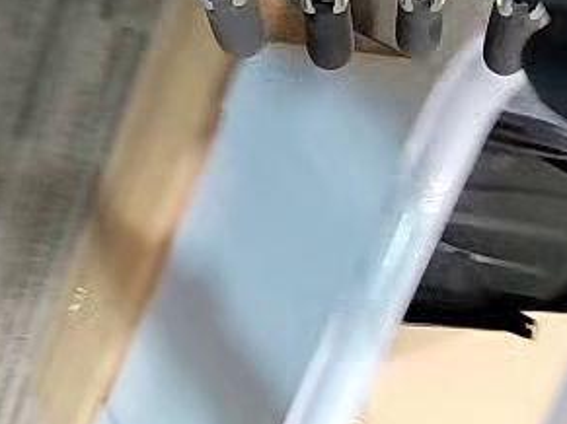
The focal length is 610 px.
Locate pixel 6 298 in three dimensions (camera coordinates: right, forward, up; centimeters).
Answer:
(-28.9, 70.1, -9.0)

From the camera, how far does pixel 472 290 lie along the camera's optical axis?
43.5 cm

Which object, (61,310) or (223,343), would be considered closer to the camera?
(223,343)

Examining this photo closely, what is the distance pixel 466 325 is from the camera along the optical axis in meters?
0.437

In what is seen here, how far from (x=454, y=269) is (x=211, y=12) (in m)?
0.315

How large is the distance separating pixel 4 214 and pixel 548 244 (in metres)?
0.527

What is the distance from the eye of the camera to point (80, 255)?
0.687 metres

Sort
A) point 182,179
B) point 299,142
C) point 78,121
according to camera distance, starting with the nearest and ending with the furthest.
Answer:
point 299,142
point 182,179
point 78,121

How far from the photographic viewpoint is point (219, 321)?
44.3 centimetres

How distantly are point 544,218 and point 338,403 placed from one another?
24.4 centimetres

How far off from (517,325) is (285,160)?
0.732 feet

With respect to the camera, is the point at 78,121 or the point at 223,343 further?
the point at 78,121

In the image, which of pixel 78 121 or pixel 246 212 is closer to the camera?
pixel 246 212

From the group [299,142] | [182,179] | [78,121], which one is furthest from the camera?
[78,121]

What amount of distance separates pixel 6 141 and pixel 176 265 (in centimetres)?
23.7

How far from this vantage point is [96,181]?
0.690 m

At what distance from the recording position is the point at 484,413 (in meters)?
0.493

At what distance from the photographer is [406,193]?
27.1 cm

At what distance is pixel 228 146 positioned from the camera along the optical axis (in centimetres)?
49.0

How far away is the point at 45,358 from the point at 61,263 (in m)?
0.104

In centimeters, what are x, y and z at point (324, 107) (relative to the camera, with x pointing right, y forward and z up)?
(2.6, 38.2, 6.6)

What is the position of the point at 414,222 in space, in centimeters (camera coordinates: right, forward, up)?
(5.9, 27.0, -0.5)

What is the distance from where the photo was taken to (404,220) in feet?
0.889
